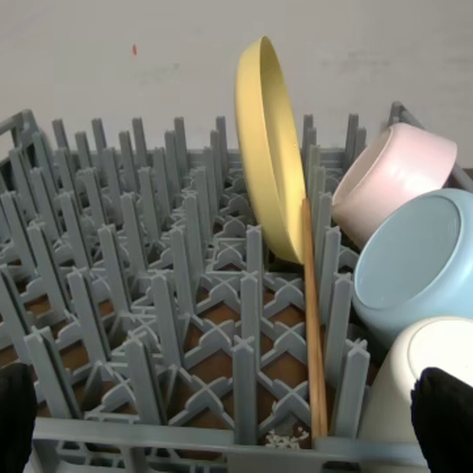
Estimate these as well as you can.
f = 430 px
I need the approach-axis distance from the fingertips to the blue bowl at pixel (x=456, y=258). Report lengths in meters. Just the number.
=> 0.123
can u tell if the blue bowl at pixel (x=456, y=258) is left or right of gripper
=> right
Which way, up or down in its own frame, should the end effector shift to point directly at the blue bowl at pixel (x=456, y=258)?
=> down
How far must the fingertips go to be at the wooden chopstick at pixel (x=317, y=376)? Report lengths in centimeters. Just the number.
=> 17.3
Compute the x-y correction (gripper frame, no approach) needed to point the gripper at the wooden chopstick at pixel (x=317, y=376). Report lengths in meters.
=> right 0.055, then down 0.113
